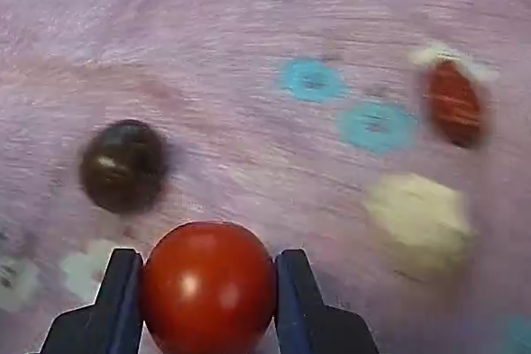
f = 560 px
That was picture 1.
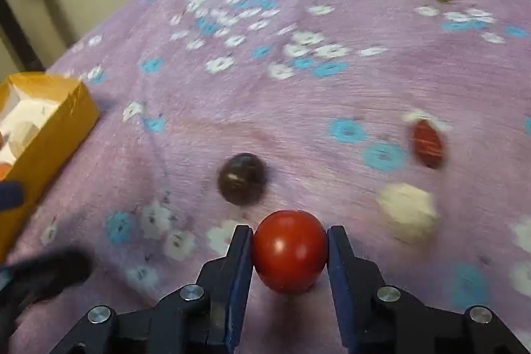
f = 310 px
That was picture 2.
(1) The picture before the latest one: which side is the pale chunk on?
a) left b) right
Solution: b
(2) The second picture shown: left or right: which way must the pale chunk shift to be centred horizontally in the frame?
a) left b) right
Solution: a
